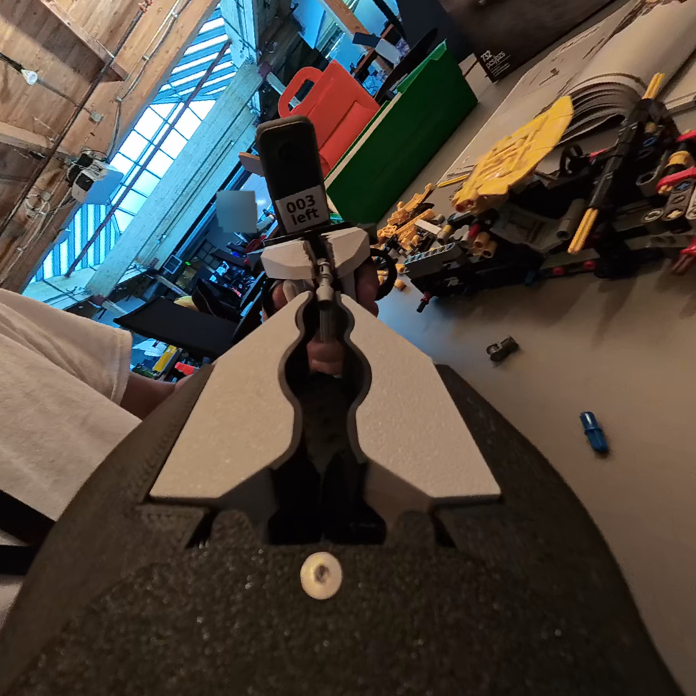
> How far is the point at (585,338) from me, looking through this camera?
17.3 cm.
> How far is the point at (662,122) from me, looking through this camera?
17.9 cm.
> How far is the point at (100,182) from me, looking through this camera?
399.1 cm.
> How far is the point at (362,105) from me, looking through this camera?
102.5 cm.
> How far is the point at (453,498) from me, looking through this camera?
6.6 cm.
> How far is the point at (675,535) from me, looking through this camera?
11.3 cm.
